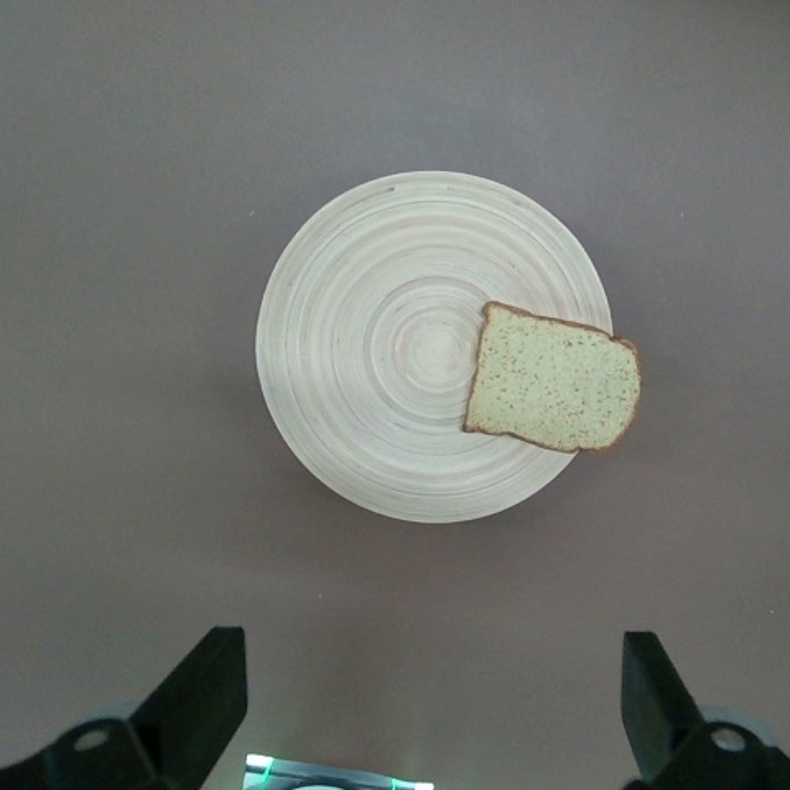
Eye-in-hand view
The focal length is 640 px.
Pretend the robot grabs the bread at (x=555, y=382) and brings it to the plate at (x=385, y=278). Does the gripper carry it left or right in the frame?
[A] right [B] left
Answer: B
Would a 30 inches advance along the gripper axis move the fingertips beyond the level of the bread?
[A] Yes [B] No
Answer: A
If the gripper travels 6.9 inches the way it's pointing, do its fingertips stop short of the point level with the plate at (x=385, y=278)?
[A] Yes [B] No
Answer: A
